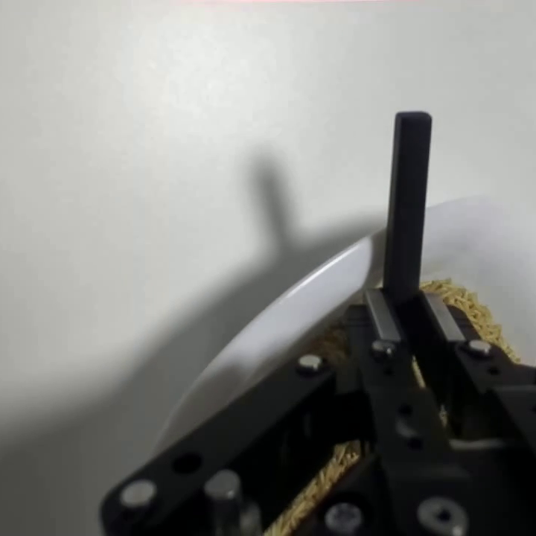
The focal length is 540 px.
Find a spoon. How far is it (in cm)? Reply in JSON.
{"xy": [408, 193], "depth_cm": 15.5}
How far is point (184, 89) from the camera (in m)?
0.17
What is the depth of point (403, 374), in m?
0.12
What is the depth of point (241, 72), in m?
0.18
